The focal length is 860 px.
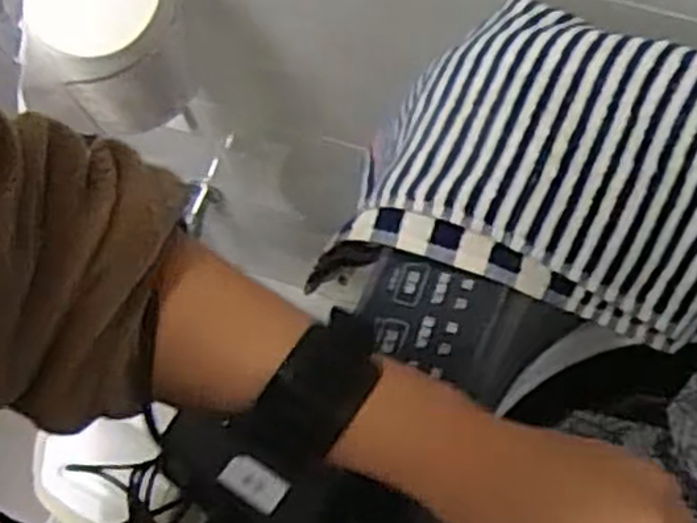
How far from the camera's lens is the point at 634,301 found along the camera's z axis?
0.445 metres

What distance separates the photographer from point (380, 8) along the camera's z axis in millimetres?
598

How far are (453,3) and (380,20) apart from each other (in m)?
0.070

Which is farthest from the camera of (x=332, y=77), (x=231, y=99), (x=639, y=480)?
(x=231, y=99)

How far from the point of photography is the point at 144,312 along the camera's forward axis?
1.094ft

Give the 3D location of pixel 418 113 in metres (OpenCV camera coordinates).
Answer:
(0.041, -0.085, 0.498)

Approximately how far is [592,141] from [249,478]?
0.248 metres

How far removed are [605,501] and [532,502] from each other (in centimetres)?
2.7

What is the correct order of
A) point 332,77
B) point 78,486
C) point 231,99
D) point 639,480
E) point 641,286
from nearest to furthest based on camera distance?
point 639,480, point 641,286, point 332,77, point 231,99, point 78,486

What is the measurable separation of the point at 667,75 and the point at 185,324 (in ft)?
0.908

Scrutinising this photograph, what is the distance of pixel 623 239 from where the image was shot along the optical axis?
1.445 ft

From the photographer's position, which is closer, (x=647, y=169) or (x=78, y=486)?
(x=647, y=169)

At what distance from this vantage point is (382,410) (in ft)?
1.109

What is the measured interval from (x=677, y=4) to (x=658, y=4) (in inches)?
0.44

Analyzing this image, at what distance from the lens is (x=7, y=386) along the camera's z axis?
32.6cm

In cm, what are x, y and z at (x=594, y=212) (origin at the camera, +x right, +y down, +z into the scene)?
(12.6, -2.5, 43.9)

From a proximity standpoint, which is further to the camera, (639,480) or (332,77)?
(332,77)

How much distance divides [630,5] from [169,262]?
0.323 m

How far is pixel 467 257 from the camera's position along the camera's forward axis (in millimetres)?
446

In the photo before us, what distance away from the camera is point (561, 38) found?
468 mm

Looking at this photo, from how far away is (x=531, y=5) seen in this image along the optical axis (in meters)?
0.501

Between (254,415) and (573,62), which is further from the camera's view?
(573,62)

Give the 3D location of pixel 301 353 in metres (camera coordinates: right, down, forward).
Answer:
(-0.018, 0.036, 0.337)
